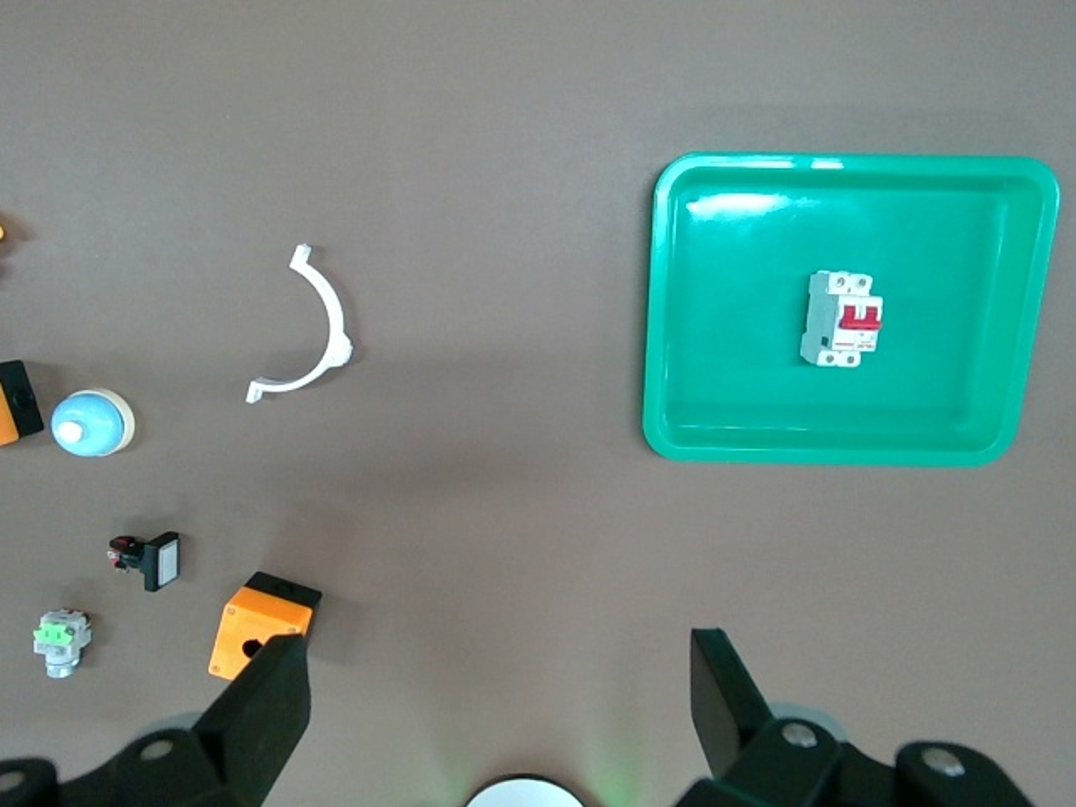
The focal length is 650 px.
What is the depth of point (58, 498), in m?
0.639
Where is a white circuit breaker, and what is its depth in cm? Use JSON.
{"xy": [843, 306], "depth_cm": 51.2}
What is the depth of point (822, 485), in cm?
61.3
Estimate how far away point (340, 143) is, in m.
0.557
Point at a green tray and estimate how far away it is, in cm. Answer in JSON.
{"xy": [950, 234], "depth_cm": 56.0}
